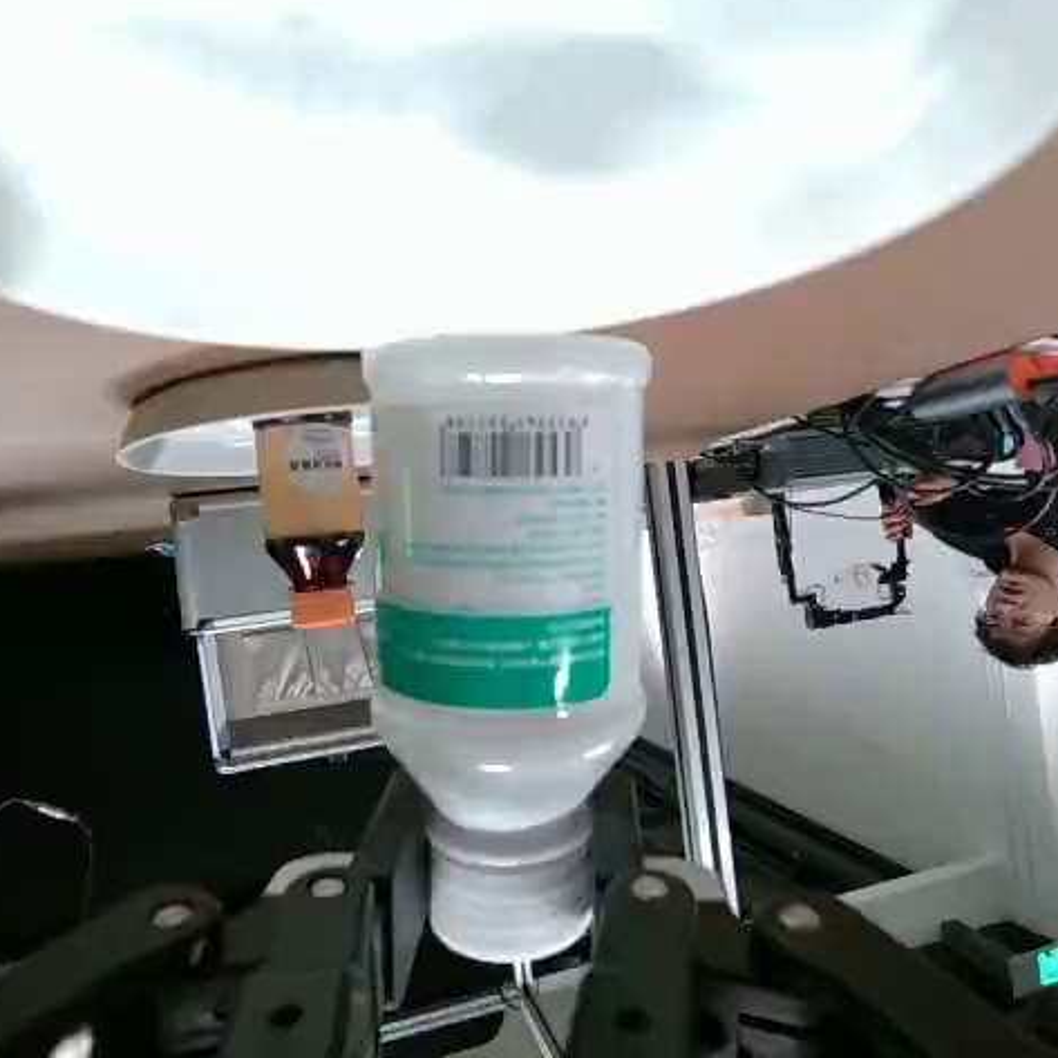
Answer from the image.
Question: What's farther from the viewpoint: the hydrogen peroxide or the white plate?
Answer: the white plate

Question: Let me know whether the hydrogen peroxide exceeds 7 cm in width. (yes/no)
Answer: no

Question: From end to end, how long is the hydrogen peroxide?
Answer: 9.9 cm

